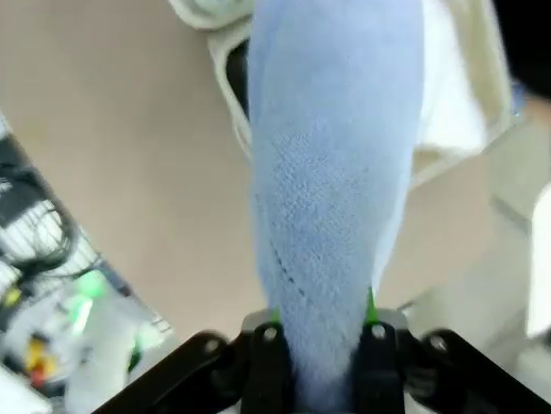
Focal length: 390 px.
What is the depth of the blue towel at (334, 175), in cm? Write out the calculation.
Physical size ≈ 5.6 cm
Edge pixels: (253, 175), (408, 175)
Size in the image = 408 − 253 = 155 px
Distance = focal length × physical size ÷ size in the image = 390 × 5.6 ÷ 155 = 14.1 cm
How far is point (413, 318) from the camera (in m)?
2.252
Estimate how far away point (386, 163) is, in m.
0.130
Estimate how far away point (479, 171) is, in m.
0.634
